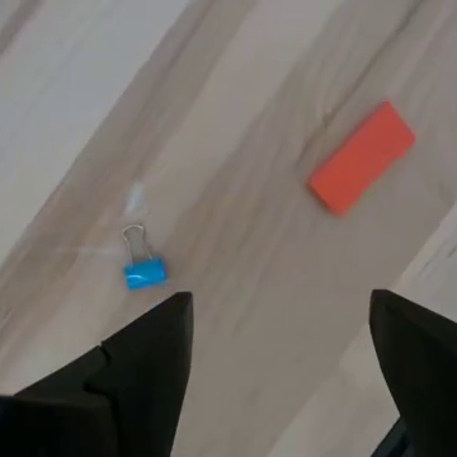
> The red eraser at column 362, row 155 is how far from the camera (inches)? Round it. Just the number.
7
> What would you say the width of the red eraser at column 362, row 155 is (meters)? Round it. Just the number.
0.02
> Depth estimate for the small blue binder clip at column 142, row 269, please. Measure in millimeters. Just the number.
160
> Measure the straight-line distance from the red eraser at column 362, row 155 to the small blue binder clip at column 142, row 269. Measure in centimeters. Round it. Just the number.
10
